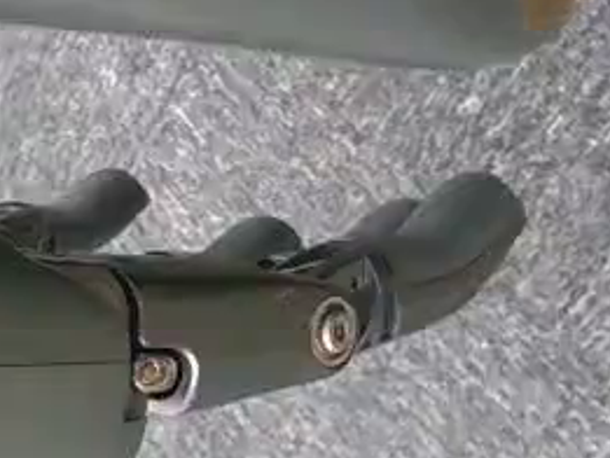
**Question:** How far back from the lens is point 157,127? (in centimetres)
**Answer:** About 81.6 cm.

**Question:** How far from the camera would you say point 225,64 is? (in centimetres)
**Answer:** 75.9 cm from the camera.

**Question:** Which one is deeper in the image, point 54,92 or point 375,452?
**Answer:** It's point 54,92.

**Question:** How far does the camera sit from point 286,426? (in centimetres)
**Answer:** Depth: 76.7 cm.

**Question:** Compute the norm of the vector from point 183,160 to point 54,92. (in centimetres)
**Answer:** I get 17.7 cm.

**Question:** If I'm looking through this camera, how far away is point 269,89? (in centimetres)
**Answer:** Estimated at 73.2 cm.

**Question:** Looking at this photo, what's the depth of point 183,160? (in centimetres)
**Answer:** Close to 80.1 cm.

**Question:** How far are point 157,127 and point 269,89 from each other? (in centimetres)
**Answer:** 12.7 cm or so.

